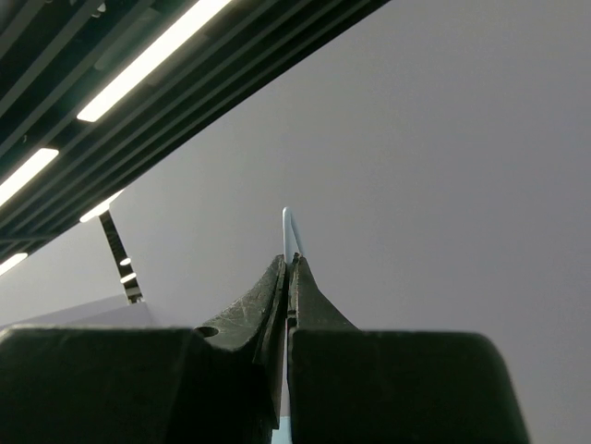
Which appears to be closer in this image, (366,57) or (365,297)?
(366,57)

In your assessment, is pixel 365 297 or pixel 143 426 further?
pixel 365 297

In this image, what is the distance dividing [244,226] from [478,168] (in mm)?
454

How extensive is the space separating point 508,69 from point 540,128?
0.104m

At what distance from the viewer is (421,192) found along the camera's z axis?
24.69 inches

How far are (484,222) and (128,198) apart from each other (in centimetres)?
76.2

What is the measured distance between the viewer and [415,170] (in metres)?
0.626

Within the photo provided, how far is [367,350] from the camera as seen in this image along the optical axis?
3.4 centimetres

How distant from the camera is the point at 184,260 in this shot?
82.7cm

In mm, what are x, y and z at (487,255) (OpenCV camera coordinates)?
(309, 60, 607)

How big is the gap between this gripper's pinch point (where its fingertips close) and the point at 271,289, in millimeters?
41

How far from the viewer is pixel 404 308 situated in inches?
26.11

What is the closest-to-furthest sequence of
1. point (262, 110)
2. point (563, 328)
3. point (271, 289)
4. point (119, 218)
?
point (271, 289) → point (563, 328) → point (262, 110) → point (119, 218)

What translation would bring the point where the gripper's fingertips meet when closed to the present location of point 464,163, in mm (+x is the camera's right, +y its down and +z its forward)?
(273, -113, 449)

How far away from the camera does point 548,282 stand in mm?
582

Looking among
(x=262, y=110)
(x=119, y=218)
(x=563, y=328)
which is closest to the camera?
(x=563, y=328)

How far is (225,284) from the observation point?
2.614 feet

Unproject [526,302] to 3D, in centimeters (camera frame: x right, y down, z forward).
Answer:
(37.1, 13.5, 59.6)

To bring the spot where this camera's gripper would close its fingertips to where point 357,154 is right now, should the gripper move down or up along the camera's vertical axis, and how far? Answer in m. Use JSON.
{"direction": "up", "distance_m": 0.136}

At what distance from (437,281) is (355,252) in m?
0.151

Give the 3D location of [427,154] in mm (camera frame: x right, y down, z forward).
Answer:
(211, -112, 616)

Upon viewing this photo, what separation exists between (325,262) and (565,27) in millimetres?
530

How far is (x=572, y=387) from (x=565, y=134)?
1.323ft

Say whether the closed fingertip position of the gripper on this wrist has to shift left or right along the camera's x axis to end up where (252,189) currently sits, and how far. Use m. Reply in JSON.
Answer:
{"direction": "left", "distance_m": 0.097}

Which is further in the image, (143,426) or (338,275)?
(338,275)

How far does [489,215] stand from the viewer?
59.7cm

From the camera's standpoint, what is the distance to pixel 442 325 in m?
0.644
